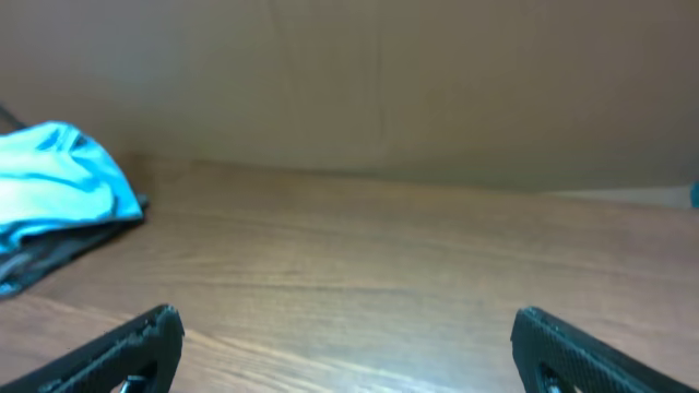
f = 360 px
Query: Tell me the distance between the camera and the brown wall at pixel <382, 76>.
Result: The brown wall at pixel <382, 76> has a depth from the camera of 0.539 m.
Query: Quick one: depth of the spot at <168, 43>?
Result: The distance from the camera to the spot at <168, 43> comes out to 0.571 m.
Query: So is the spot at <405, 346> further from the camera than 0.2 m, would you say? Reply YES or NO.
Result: YES
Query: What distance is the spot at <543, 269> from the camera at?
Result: The range from the camera to the spot at <543, 269> is 0.505 m.
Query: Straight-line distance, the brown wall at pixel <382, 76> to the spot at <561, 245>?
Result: The real-world distance between the brown wall at pixel <382, 76> and the spot at <561, 245> is approximately 0.375 m.
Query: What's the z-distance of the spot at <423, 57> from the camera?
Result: The spot at <423, 57> has a depth from the camera of 0.503 m.
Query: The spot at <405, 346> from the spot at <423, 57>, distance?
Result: The distance of the spot at <405, 346> from the spot at <423, 57> is about 0.389 m.
